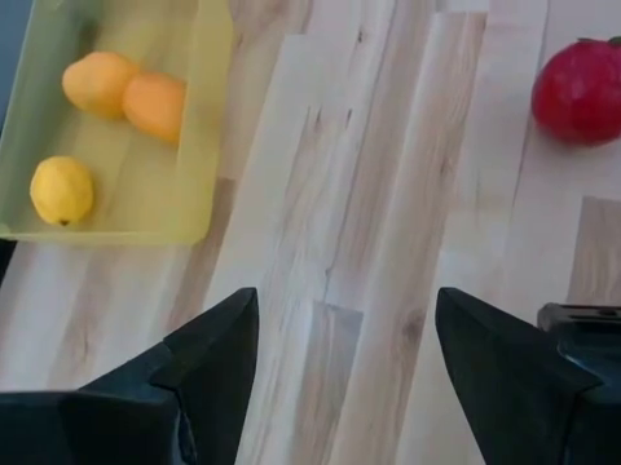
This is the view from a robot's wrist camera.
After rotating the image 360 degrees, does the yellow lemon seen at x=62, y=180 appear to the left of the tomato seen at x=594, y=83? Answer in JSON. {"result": "yes"}
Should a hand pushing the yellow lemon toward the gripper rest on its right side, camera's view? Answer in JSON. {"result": "no"}
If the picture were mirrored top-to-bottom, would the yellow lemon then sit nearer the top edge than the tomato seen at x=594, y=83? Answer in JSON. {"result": "yes"}
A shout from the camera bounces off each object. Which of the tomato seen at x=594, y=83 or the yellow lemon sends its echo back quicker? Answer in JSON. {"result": "the tomato"}
